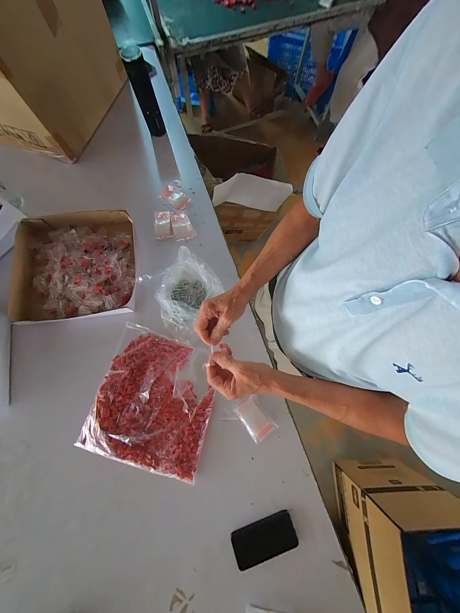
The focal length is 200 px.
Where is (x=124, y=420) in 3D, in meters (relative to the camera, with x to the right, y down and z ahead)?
(-0.290, 0.313, 0.550)

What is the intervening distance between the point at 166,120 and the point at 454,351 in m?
1.119

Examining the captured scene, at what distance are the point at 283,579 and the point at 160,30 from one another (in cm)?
211.8

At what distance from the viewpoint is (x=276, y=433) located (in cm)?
57.2

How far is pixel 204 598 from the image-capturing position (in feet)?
1.596

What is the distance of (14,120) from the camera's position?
684mm

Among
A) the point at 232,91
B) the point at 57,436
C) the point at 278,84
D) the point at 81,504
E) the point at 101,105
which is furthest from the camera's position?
the point at 278,84

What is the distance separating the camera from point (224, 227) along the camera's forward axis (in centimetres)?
126.0

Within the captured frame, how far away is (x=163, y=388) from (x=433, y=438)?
0.566 meters

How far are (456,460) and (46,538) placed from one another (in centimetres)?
89.3

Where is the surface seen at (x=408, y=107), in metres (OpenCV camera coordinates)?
(0.153, -0.171, 0.172)

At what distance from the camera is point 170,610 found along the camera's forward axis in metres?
0.489

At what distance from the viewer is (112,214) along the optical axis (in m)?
0.690

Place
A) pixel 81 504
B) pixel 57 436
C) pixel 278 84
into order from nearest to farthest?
pixel 81 504
pixel 57 436
pixel 278 84

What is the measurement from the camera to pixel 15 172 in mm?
878

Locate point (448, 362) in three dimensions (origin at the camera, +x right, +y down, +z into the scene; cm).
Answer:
(19.3, 5.0, 17.7)

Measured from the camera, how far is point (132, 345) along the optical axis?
0.620m

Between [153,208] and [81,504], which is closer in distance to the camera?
[81,504]

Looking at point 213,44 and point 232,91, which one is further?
point 232,91

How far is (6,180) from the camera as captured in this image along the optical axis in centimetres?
90.3

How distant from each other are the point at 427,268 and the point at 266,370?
0.268m

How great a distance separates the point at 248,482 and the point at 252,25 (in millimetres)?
1997

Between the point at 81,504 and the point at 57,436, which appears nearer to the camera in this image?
the point at 81,504
